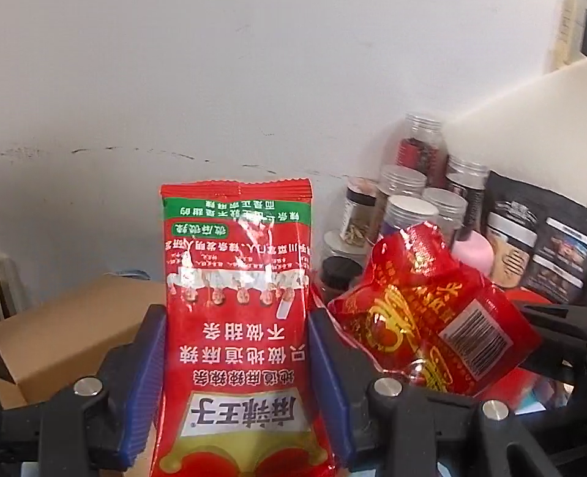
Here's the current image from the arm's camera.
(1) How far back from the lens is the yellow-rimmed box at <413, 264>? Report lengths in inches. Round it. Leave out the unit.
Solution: not in the image
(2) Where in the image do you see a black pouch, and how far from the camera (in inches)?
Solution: <542, 244>, 18 inches
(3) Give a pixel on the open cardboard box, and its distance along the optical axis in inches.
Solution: <70, 342>, 12 inches
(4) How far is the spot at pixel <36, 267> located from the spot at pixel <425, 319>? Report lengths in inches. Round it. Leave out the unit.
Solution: 32
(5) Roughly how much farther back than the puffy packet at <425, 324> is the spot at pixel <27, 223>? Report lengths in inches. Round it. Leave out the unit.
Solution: 19
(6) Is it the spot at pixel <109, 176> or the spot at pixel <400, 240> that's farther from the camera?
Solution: spot at pixel <109, 176>
